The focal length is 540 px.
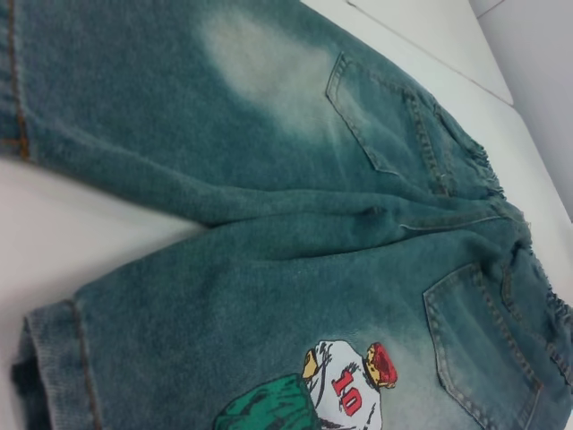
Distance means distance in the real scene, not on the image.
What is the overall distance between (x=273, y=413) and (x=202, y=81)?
0.176 meters

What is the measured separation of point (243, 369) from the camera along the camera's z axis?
234mm

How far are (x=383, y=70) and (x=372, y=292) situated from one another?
9.45 inches

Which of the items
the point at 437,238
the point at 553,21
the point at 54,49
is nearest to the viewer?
the point at 54,49

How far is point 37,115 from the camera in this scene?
21.6 centimetres

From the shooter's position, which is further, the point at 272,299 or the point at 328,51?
the point at 328,51

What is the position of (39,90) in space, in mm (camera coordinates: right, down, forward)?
(-97, -51, 222)

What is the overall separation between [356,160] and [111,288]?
231 millimetres

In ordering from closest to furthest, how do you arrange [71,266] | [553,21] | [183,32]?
[71,266] < [183,32] < [553,21]

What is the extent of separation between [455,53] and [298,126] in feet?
1.499

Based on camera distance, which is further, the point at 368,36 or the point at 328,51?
the point at 368,36

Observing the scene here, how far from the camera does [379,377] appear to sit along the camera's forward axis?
30.2cm

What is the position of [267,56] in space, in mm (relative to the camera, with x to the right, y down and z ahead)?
(-9, -106, 361)

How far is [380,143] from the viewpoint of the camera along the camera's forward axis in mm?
425

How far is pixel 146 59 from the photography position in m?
0.276

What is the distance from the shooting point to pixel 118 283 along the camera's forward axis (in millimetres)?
202

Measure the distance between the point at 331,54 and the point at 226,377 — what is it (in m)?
0.285

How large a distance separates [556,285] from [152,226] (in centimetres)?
53.3

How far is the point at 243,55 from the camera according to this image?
0.342 meters

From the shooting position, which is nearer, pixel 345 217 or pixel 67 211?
pixel 67 211

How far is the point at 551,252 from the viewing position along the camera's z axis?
2.171 ft

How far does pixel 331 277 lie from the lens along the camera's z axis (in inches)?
11.47

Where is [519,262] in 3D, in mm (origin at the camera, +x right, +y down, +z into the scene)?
(211, 39, 486)
